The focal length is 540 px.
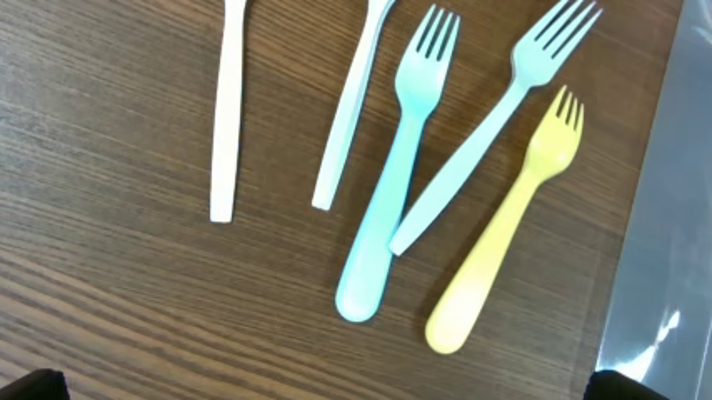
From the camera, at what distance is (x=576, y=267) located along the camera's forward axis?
30.1cm

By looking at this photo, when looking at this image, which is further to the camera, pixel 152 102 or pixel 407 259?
pixel 407 259

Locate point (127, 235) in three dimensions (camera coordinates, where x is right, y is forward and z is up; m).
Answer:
(-0.101, 0.233, -0.016)

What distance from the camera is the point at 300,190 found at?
0.847 ft

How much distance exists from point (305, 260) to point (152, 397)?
90 millimetres

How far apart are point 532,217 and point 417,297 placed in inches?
3.11

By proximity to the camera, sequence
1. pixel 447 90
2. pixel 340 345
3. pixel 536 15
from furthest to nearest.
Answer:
pixel 536 15
pixel 447 90
pixel 340 345

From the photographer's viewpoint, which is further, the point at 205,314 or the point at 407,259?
the point at 407,259

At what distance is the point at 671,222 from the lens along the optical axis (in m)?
0.32

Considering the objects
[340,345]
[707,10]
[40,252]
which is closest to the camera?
[40,252]

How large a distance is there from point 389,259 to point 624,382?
0.582 ft

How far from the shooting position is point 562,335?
295mm

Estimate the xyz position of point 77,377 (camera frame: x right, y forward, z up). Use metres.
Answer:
(-0.118, 0.223, -0.076)

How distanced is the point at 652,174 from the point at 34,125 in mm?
326

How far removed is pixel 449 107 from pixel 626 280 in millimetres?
142

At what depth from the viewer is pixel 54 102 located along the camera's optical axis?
22.8cm

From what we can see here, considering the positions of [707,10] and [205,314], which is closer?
[205,314]

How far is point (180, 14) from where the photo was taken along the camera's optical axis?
0.25m

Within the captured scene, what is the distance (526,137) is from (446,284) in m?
0.09

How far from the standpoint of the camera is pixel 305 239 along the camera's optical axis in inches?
10.13

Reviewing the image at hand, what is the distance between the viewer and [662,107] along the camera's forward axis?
0.33m

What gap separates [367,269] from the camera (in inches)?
10.08

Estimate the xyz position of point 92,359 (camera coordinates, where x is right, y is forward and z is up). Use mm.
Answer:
(-113, 225, -68)
